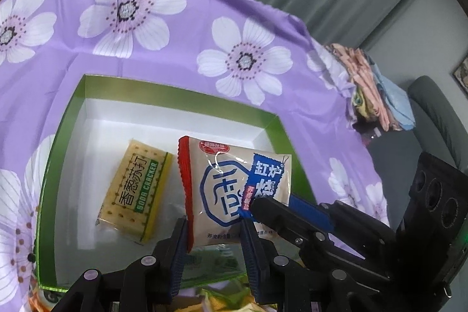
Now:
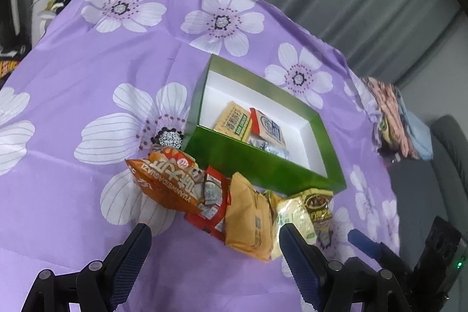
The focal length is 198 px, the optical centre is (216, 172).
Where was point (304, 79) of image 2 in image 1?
[253, 61]
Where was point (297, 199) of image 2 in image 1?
[249, 308]
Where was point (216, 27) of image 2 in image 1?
[120, 19]
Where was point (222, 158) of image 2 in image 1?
hidden
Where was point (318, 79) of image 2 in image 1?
[272, 58]
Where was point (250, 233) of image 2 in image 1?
out of view
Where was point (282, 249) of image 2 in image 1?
on the gripper
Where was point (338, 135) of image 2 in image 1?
[306, 124]
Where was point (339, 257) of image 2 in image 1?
hidden
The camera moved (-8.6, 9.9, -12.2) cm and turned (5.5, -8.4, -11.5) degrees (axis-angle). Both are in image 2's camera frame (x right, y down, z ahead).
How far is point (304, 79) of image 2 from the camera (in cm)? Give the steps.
In image 1: (253, 61)
Lens distortion: too large to triangulate
Estimated depth: about 54.8 cm
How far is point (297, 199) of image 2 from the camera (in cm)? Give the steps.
In image 1: (249, 308)
Lens distortion: too large to triangulate
Estimated depth: about 24.6 cm
